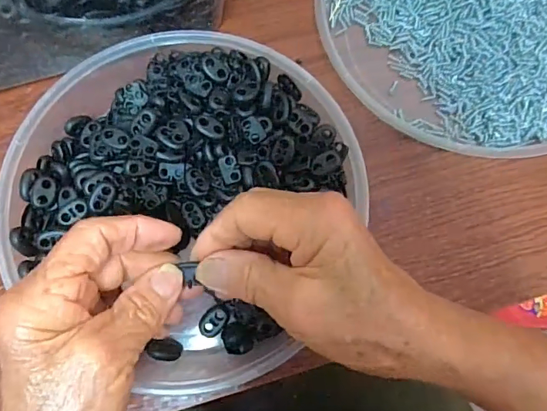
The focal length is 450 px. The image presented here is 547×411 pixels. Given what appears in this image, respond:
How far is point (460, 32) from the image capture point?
1.119 ft

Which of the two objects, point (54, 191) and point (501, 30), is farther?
point (501, 30)

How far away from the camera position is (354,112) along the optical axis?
339 mm

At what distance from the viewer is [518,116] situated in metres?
0.331

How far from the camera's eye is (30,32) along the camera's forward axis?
277 mm

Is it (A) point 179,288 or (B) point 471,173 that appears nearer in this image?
(A) point 179,288

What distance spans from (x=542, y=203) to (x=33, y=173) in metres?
0.354

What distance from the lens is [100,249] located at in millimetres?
198

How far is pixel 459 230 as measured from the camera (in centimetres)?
32.8

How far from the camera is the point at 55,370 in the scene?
0.569 ft

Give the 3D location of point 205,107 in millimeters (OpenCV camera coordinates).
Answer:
(-44, -63, 287)

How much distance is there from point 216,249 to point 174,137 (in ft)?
0.314

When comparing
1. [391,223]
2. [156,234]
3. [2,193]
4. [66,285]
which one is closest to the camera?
[66,285]

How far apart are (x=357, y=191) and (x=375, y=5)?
170 mm

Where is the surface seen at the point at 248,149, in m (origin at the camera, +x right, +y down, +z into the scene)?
(-0.017, -0.036, 0.292)

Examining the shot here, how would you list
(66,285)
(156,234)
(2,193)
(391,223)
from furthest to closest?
(391,223) → (2,193) → (156,234) → (66,285)

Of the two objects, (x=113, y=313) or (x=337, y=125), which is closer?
(x=113, y=313)

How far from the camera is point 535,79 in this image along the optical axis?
326 mm

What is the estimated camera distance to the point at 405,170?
33.7cm

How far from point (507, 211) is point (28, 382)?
0.312 m

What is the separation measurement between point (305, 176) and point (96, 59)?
164 mm

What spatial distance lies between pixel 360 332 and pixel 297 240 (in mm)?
44

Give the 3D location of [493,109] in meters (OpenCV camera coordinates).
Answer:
(0.159, -0.070, 0.334)
